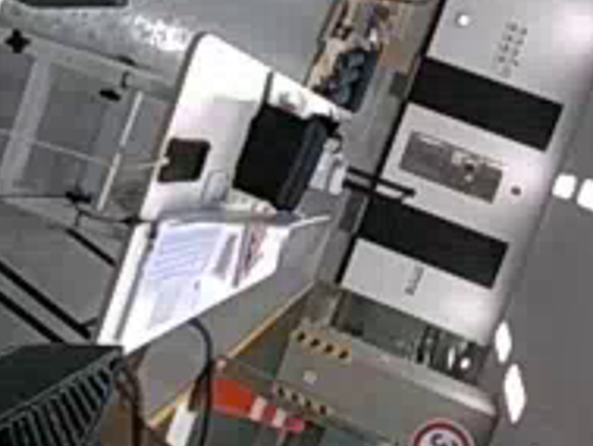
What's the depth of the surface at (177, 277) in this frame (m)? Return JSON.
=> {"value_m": 1.393}
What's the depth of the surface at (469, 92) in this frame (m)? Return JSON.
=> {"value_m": 8.853}
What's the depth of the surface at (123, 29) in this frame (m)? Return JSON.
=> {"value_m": 2.299}
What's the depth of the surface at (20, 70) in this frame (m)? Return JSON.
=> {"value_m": 1.894}
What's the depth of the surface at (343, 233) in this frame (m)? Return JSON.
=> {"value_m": 9.290}
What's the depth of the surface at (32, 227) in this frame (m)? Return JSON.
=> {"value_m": 2.216}
